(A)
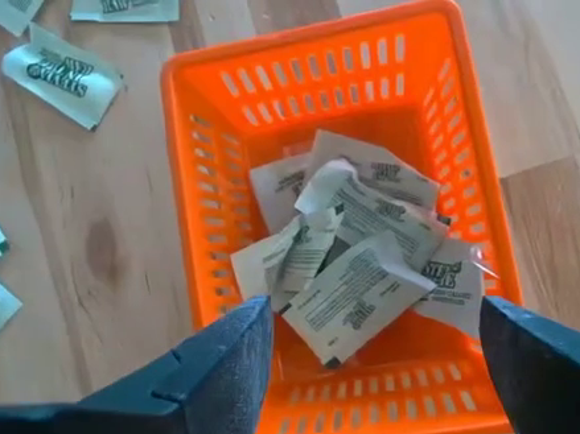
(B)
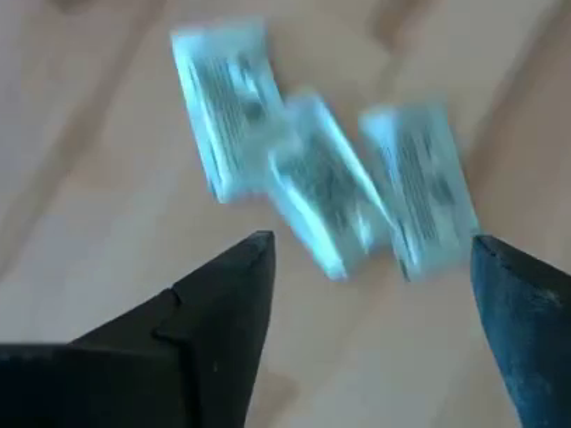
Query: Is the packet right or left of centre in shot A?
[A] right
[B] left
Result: [B]
